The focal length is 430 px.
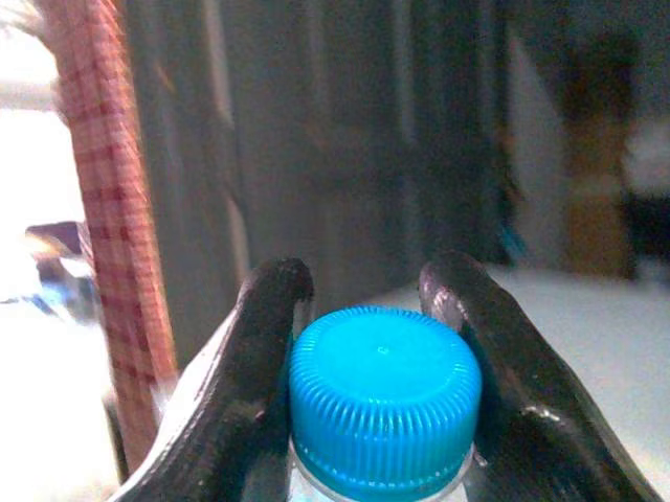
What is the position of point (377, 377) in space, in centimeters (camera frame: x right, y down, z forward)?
(0.6, 1.9, 6.3)

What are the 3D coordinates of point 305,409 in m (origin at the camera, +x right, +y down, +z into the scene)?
(-0.004, 0.024, 0.062)

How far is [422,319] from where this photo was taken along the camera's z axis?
7.5 centimetres

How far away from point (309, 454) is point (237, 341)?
2.0cm

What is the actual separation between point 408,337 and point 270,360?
2.3 cm

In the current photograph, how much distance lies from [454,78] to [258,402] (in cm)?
90.7

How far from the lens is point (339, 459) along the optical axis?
60mm

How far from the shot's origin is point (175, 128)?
517 millimetres

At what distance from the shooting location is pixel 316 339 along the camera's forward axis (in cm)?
7.0

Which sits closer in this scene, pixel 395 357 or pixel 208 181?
pixel 395 357

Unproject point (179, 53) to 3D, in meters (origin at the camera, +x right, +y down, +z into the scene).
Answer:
(-0.186, -0.231, 0.512)

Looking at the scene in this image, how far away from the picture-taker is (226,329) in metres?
0.069

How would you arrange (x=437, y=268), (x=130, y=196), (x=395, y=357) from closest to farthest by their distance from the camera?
(x=395, y=357), (x=437, y=268), (x=130, y=196)

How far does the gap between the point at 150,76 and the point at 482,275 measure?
0.521 metres

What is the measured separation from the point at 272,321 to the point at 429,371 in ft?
0.085

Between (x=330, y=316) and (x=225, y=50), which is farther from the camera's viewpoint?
(x=225, y=50)

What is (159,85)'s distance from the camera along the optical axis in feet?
1.649

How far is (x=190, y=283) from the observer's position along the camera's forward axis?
545 mm

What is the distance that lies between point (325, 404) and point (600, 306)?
94.9 centimetres

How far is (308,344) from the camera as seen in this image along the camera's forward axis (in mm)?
69

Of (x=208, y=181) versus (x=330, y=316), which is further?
(x=208, y=181)

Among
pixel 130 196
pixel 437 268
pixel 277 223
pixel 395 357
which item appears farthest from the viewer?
pixel 277 223

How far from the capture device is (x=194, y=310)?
550mm
